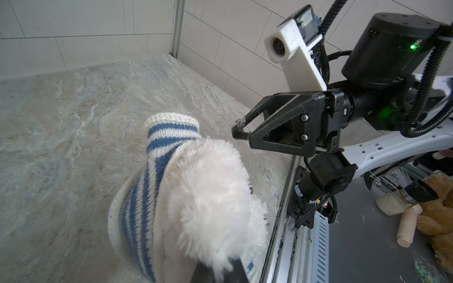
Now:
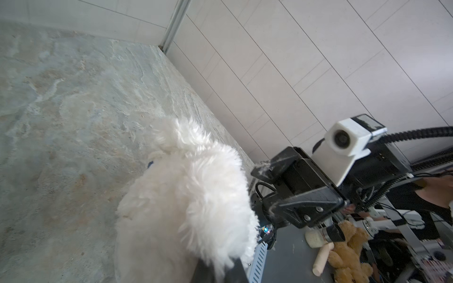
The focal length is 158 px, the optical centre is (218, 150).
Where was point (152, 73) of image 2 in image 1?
[168, 78]
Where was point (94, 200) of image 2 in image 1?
hidden
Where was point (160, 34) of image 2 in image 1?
[168, 41]
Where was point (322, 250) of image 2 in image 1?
[405, 216]
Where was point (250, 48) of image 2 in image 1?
[256, 13]
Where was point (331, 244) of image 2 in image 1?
[417, 207]
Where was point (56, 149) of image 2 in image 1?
[102, 161]
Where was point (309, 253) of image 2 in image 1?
[387, 222]
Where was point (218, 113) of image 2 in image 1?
[239, 97]
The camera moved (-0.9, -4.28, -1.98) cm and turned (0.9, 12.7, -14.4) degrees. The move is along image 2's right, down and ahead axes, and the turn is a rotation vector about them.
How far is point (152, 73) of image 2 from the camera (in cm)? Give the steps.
Match in image 1: (168, 78)
Lens distortion: small, but non-square pixels can throw off triangulation
Depth by eye ≈ 60.7 cm
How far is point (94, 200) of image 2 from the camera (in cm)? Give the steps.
Match in image 1: hidden, so can't triangulate
Depth by eye ≈ 29.4 cm
